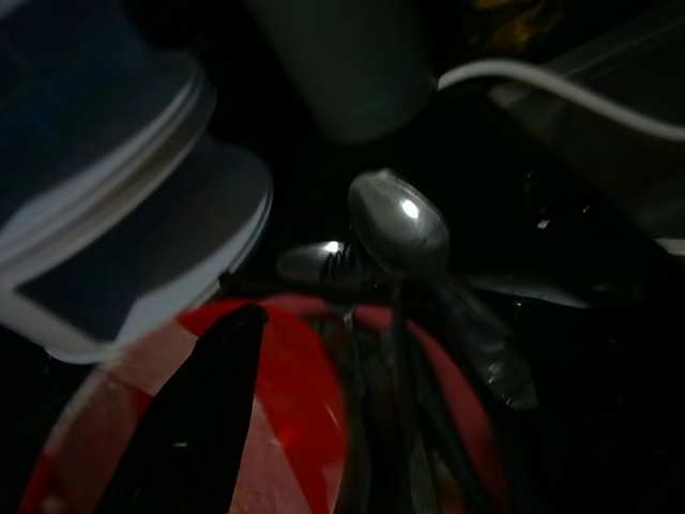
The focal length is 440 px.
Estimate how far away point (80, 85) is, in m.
0.305
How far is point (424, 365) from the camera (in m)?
0.193
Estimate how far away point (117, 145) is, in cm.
25.2
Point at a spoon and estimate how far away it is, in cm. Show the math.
Position in the image: (400, 229)
Edge pixels: (355, 178), (530, 374)
Size in the image = sqrt((530 - 355)^2 + (374 - 178)^2) = 263 px
Real size ≈ 13.6 cm
Distance = focal length * real size / size in the image = 440 * 13.6 / 263 = 22.8 cm
